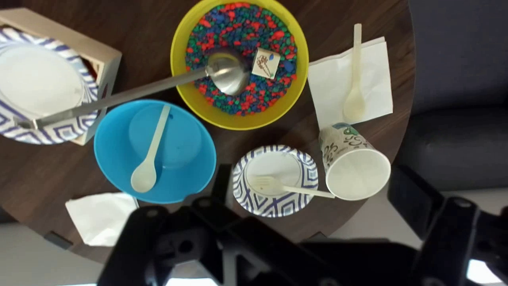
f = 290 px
Q1. What depth does the camera see the spoon at pixel <143, 178> at? Measure in centimetres.
A1. 47.4 cm.

Q2. How much is the width of the small cream-white block at pixel <267, 58>? Measure in centimetres.
A2. 3.1 cm.

Q3. Tell me how far into the scene the small cream-white block at pixel <267, 58> sits, measured from the camera. Measure in centimetres.
A3. 36.9 cm.

